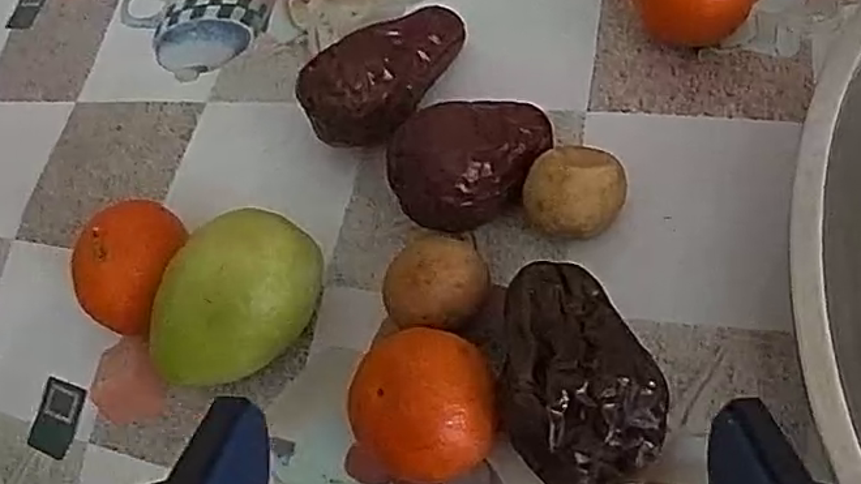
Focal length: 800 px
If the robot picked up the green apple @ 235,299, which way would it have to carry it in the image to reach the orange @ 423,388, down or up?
down
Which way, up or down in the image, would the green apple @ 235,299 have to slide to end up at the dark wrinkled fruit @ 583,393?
down
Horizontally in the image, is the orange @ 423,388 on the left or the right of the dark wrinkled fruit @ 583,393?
left
